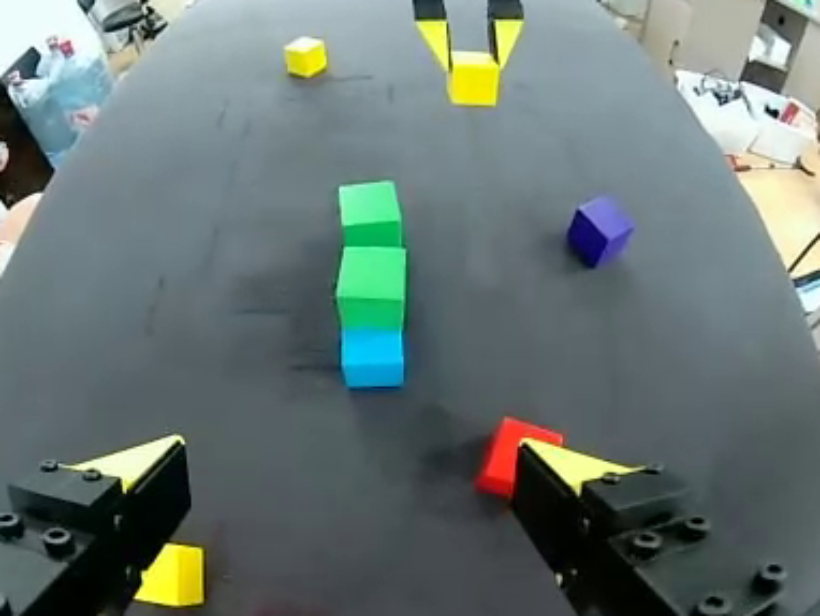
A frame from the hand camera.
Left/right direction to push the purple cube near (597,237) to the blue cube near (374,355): left.
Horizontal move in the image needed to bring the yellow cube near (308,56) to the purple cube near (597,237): right.
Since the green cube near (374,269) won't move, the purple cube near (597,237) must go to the left in the image to meet it.
